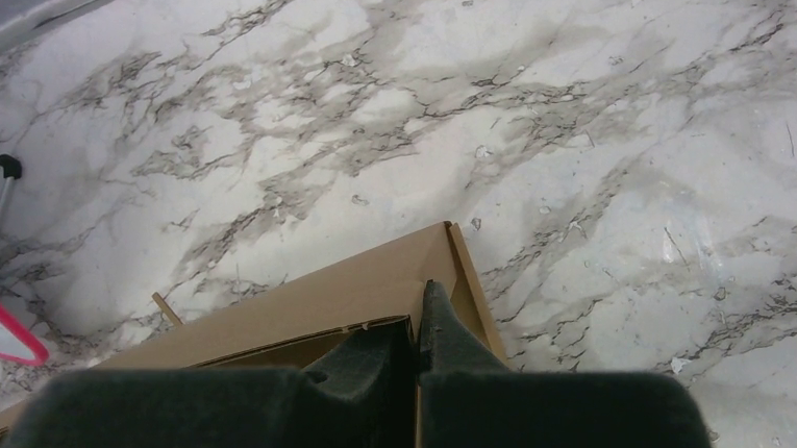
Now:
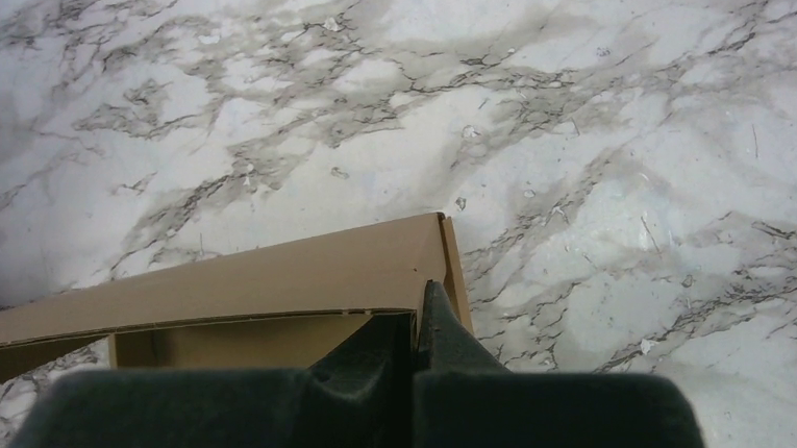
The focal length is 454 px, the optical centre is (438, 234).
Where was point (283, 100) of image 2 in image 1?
[307, 135]
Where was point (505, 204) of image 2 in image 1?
[521, 222]
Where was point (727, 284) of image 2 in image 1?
[767, 296]
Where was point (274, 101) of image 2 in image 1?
[299, 136]
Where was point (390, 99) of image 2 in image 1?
[404, 126]
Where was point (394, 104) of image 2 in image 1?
[408, 131]
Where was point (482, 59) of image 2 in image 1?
[493, 80]
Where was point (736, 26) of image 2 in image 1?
[760, 19]
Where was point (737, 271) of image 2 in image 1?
[777, 281]
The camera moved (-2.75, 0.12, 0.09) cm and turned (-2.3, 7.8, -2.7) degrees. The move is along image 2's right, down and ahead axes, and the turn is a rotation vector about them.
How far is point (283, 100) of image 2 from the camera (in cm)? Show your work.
Match in image 1: (307, 135)
Lens distortion: small
With the camera's turn undone = (307, 135) rotated by (2.3, -7.8, 2.7) degrees = (241, 102)
Disparity in x = 241 - 283 = -42 px
Pixels from centre = 241 - 438 = -197 px
Depth = (focal length · move right - pixels from centre · move ahead) / disparity = (454 · (-2.75) - (-197) · 0.09) / (-42) = (-1248.5 - (-17.73)) / (-42) = -1230.77 / (-42) = 29.3 cm
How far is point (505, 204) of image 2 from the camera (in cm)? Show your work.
Match in image 1: (521, 222)
Lens distortion: small
With the camera's turn undone = (521, 222) rotated by (2.3, -7.8, 2.7) degrees = (459, 206)
Disparity in x = 459 - 505 = -46 px
Pixels from centre = 459 - 438 = 21 px
Depth = (focal length · move right - pixels from centre · move ahead) / disparity = (454 · (-2.75) - 21 · 0.09) / (-46) = (-1248.5 - 1.89) / (-46) = -1250.39 / (-46) = 27.2 cm
